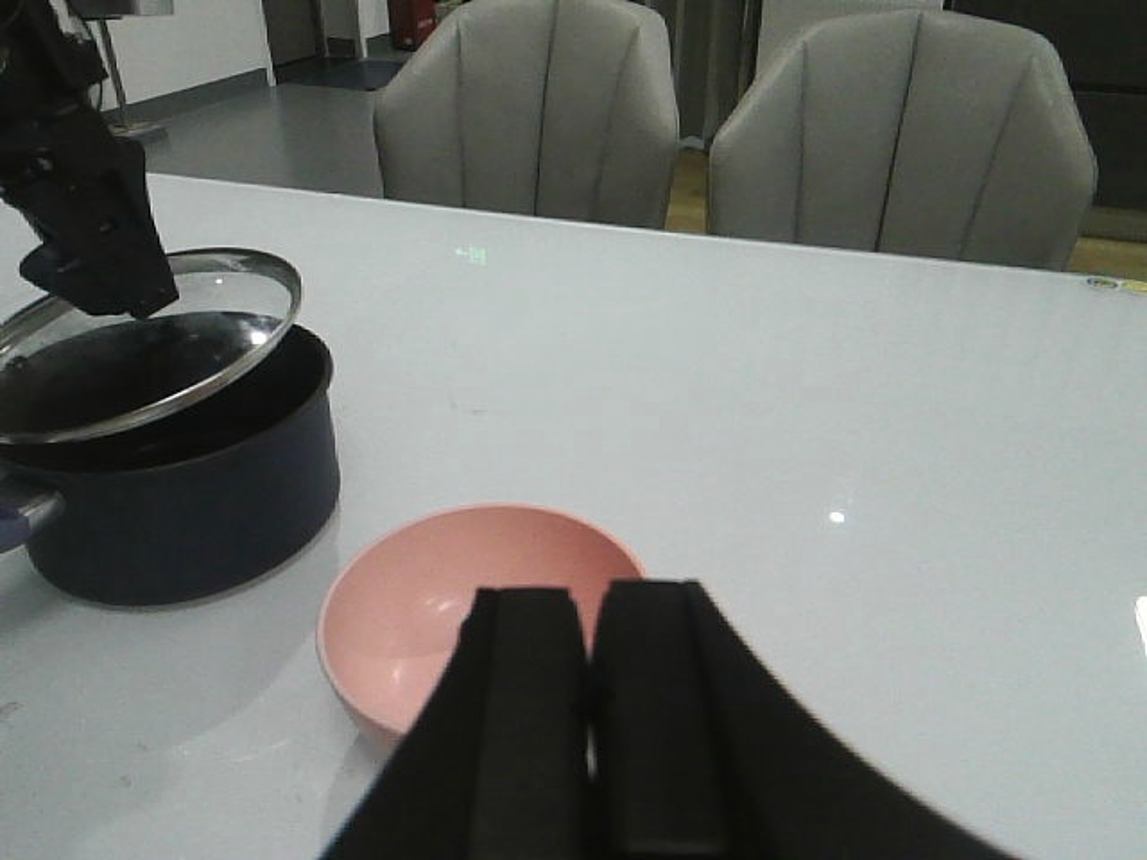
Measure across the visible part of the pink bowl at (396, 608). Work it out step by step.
Actual size ≈ 13.4 cm
Edges: (325, 666), (603, 534)
Size in pixels = √((603 − 325)² + (666 − 534)²) = 308 px
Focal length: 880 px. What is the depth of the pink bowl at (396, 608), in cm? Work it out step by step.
Depth = focal length × actual size ÷ size in pixels = 880 × 13.4 ÷ 308 = 38.3 cm
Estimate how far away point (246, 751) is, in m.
0.364
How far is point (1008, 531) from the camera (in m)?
0.492
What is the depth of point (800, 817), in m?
0.064
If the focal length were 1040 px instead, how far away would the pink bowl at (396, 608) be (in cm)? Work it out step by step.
Depth = focal length × actual size ÷ size in pixels = 1040 × 13.4 ÷ 308 = 45.2 cm
